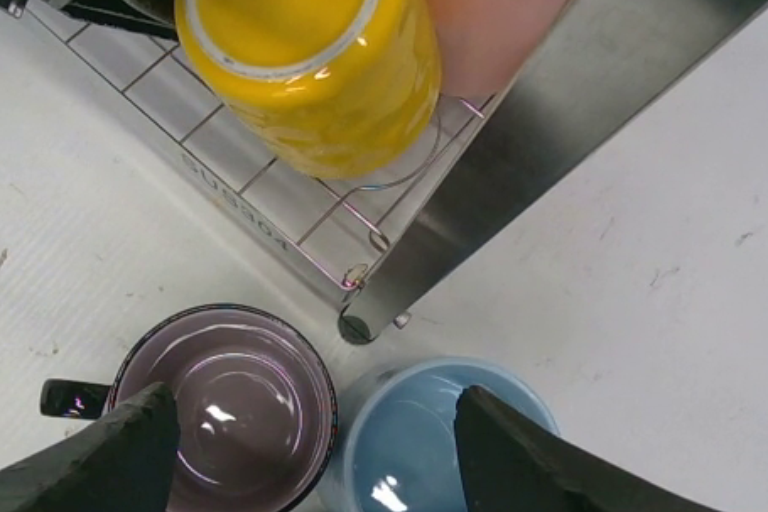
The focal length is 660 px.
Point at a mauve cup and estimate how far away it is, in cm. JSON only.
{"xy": [255, 396], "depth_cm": 32.7}
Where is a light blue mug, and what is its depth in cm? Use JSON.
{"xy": [390, 489], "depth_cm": 28.2}
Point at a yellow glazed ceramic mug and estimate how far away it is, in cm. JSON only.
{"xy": [299, 4], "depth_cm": 22.0}
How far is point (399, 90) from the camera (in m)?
0.24
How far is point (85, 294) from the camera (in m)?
0.35
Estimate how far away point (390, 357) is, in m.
0.35
